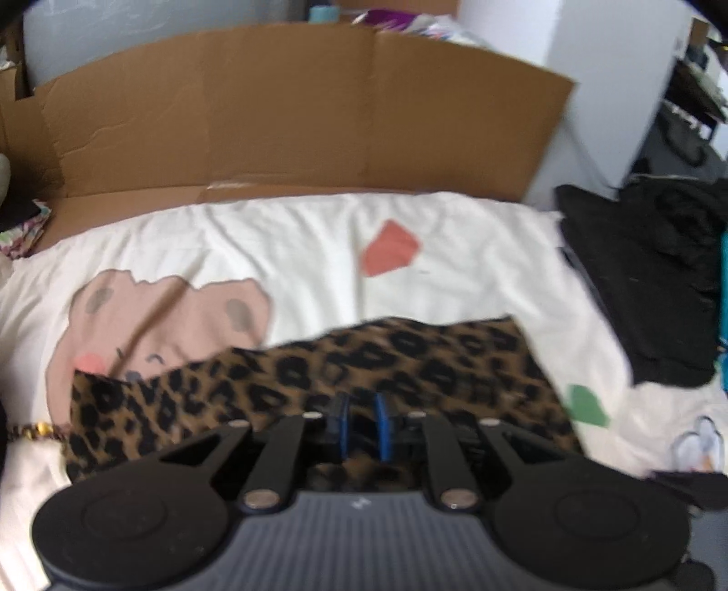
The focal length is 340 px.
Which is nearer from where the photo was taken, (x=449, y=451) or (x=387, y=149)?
(x=449, y=451)

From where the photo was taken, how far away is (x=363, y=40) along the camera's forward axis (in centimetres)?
26.2

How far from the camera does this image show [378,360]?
0.665 feet

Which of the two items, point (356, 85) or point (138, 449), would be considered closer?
point (138, 449)

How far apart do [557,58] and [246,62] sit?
1.132ft

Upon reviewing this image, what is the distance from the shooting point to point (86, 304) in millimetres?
234

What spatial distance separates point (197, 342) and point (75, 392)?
0.104m

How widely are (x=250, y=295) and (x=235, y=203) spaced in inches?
5.46

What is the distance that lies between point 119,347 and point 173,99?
0.295 meters

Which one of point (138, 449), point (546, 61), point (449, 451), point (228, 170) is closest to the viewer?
point (449, 451)

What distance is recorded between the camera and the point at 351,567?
42 mm

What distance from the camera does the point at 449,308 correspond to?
281 mm

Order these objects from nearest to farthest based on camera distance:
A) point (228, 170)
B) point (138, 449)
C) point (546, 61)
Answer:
point (138, 449)
point (546, 61)
point (228, 170)

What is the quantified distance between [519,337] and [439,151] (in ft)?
0.781

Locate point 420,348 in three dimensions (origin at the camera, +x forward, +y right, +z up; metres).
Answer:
(0.216, 0.038, -0.023)

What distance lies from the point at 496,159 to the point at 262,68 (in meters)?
0.288

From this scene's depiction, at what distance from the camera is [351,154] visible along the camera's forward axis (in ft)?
1.211

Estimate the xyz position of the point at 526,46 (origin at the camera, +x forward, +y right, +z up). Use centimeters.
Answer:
(27.0, 19.3, 31.4)

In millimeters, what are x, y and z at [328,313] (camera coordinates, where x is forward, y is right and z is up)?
(266, -26, -1)

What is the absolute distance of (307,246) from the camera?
30.9 centimetres

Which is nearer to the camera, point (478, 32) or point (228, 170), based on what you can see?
point (478, 32)

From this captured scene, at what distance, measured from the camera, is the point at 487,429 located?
0.085m

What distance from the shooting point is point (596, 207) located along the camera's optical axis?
354 millimetres
